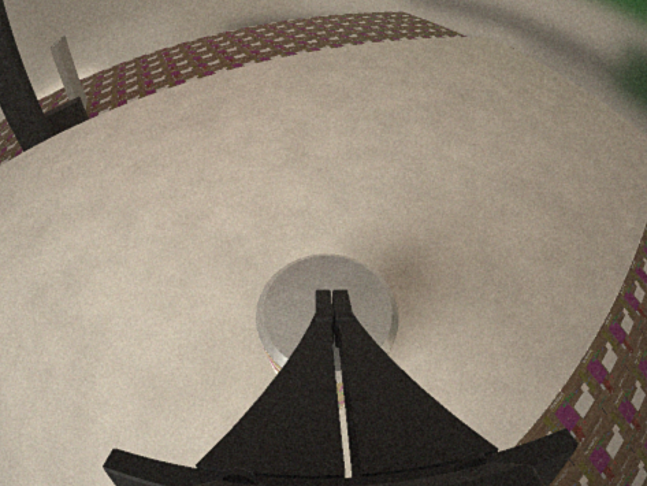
How much distance separates the camera from the can at (296, 305), in cm? Answer in JSON.
Answer:
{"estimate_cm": 14.1}
Say whether the point at (352, 222) sits closer to the lens than the point at (473, 366) does. Answer in JSON.
Answer:
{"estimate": false}
is the point at (300, 60) closer than 80 centimeters to the camera
Answer in JSON.
Answer:
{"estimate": true}
Which object, the point at (363, 427) or the point at (175, 326), has more distance to the camera? Answer in JSON.
Answer:
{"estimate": "point at (175, 326)"}
depth of the point at (199, 418)
(Unit: cm) Answer in JSON.
Answer:
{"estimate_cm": 20.9}
i need the depth for the point at (416, 215)
(Unit: cm) Answer in JSON.
Answer:
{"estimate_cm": 34.0}
Please determine how far apart the point at (300, 60) and the can at (296, 305) are. (Unit: cm) Answer in JSON.
Answer:
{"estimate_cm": 62.6}
